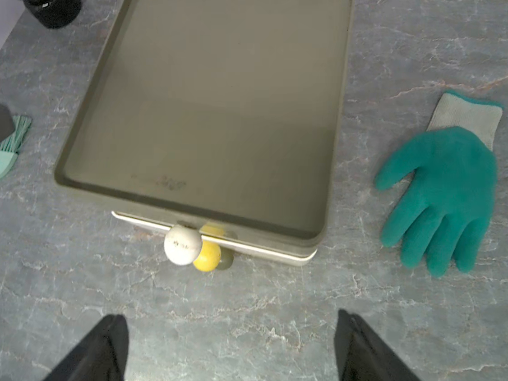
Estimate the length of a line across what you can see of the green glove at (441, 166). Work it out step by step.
Actual size: about 22.0 cm
Endpoints: (414, 267), (461, 96)
Apparent size = sqrt((461 - 414)^2 + (267 - 96)^2) = 177 px
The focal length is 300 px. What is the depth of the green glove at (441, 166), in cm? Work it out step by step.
Distance = focal length * actual size / apparent size = 300 * 22.0 / 177 = 37.3 cm
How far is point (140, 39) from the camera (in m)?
0.241
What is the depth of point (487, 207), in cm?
34.1
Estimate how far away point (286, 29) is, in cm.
22.3
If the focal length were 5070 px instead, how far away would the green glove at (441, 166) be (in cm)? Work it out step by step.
Distance = focal length * actual size / apparent size = 5070 * 22.0 / 177 = 630.2 cm
